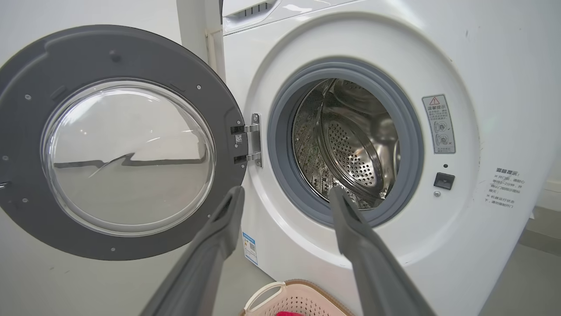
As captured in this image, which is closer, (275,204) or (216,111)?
(216,111)

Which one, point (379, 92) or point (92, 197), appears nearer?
point (379, 92)

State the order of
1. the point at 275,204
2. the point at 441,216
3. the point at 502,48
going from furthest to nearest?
1. the point at 275,204
2. the point at 441,216
3. the point at 502,48

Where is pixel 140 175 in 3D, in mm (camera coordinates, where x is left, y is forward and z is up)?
(269, 419, -36)

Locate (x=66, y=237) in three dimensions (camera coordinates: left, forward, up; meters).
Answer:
(0.387, 0.380, -0.148)

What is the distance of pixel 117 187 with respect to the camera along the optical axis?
1.326ft

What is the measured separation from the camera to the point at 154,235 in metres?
0.47

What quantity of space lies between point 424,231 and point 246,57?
1.593ft

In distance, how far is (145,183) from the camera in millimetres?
428

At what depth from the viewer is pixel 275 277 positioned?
25.53 inches

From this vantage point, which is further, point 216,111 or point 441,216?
point 216,111

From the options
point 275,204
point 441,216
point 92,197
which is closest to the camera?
point 441,216

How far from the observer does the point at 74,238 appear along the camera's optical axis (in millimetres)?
387

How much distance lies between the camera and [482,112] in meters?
0.24

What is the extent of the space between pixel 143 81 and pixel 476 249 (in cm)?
58.9

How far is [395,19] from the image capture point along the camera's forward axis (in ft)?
0.91

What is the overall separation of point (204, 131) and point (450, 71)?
0.42 m

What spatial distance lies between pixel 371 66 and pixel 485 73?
0.463 ft

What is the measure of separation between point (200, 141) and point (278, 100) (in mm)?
191

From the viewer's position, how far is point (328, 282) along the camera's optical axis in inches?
19.23

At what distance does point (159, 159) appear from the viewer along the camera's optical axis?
425 millimetres

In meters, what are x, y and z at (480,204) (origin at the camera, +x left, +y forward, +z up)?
(-0.265, 0.266, -0.061)

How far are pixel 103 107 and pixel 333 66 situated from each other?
1.320 ft
